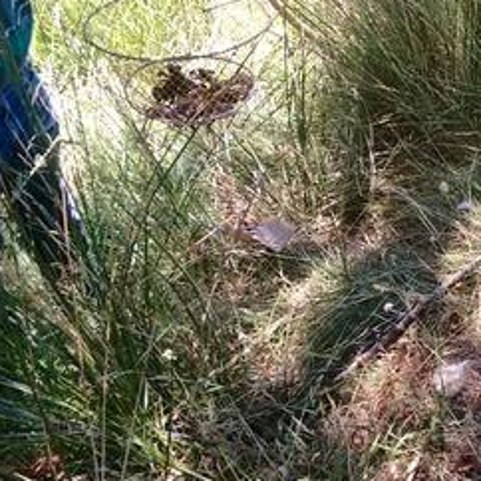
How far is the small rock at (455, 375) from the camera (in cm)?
204.1
